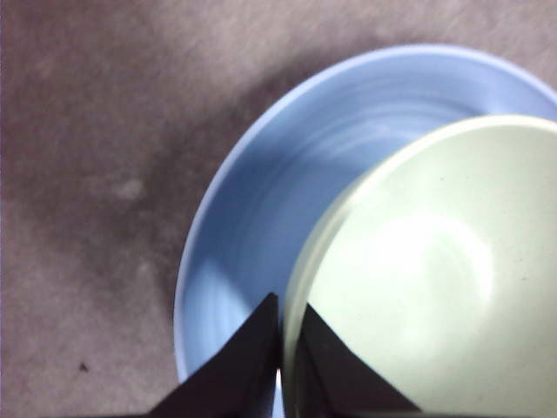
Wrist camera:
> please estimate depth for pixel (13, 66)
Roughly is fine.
Around 14cm.
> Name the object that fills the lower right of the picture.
A pale cream dish
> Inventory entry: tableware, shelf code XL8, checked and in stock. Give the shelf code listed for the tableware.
XL8
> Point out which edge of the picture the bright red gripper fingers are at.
The bottom edge, but they are black, not red
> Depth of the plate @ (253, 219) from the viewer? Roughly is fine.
Around 15cm.
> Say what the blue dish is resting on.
The blue dish is on a speckled brownish-grey surface.
